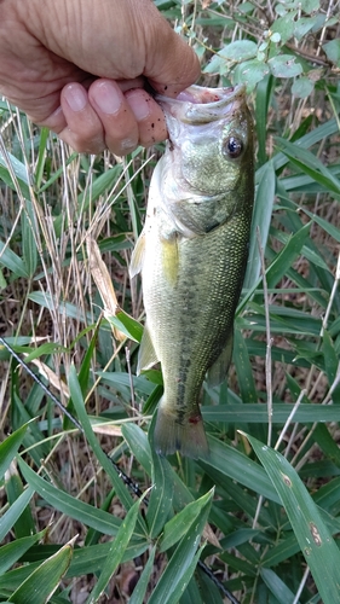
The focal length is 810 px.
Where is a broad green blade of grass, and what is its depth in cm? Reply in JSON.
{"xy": [94, 440], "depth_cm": 60.1}
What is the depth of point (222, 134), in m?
0.58
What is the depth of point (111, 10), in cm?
53.6
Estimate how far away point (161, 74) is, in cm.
56.3
